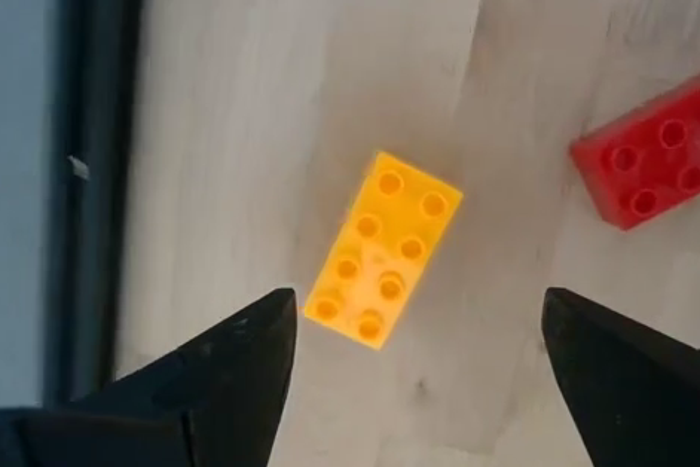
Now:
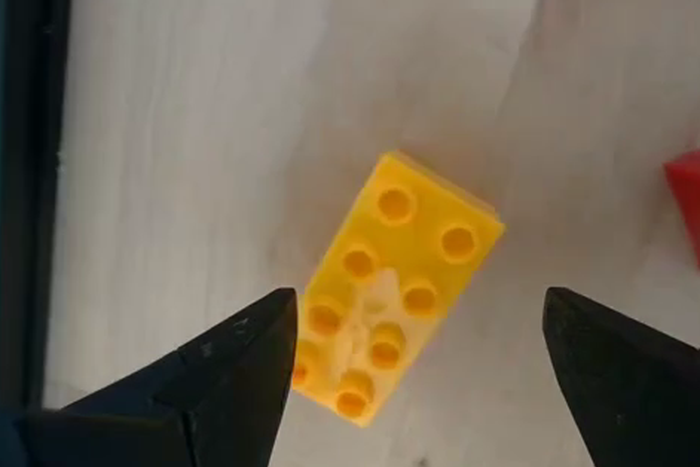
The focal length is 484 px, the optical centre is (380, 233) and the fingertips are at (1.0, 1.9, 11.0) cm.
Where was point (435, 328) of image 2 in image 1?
[424, 269]
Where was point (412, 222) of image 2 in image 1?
[402, 194]
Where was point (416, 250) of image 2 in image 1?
[406, 213]
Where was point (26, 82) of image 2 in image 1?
[115, 117]
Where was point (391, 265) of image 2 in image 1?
[390, 226]
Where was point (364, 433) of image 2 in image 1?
[378, 357]
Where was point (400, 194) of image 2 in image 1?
[393, 176]
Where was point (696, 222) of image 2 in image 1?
[590, 181]
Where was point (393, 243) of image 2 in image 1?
[390, 209]
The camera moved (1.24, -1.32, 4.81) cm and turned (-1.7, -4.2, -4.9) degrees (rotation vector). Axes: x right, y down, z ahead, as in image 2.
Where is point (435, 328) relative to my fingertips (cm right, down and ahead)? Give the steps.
Match in image 1: (424, 269)
Lens distortion: small
Corrected for the turn = (424, 269) rotated by (1.7, 4.2, 4.9) degrees = (457, 260)
Disparity in y = 260 - 328 = -68 px
Pixels from centre = 260 - 233 = 27 px
Depth = (focal length * move down - pixels from centre * move ahead) / disparity = (484 * (-1.32) - 27 * 4.81) / (-68) = (-638.88 - 129.87) / (-68) = -768.75 / (-68) = 11.3 cm
Right of the camera = (x - centre x) * depth / focal length = (435 - 380) * 11.3 / 484 = 1.3 cm
Down from the camera = (y - centre y) * depth / focal length = (328 - 233) * 11.3 / 484 = 2.2 cm
From the fingertips = (right, down, depth) - fingertips = (1.3, 2.2, 11.3) - (1.0, 1.9, 11.0) = (0.3, 0.3, 0.3) cm
Between the fingers? yes
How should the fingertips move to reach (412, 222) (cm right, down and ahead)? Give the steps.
Match in image 1: (402, 194)
Lens distortion: small
Corrected for the turn = (402, 194) rotated by (1.7, 4.2, 4.9) degrees = (442, 183)
Disparity in y = 183 - 222 = -39 px
Pixels from centre = 183 - 233 = -50 px
Depth = (focal length * move down - pixels from centre * move ahead) / disparity = (484 * (-1.32) - (-50) * 4.81) / (-39) = (-638.88 - (-240.5)) / (-39) = -398.38 / (-39) = 10.2 cm
Right of the camera = (x - centre x) * depth / focal length = (412 - 380) * 10.2 / 484 = 0.7 cm
Down from the camera = (y - centre y) * depth / focal length = (222 - 233) * 10.2 / 484 = -0.2 cm
From the fingertips = (right, down, depth) - fingertips = (0.7, -0.2, 10.2) - (1.0, 1.9, 11.0) = (-0.3, -2.1, -0.8) cm
Between the fingers? no
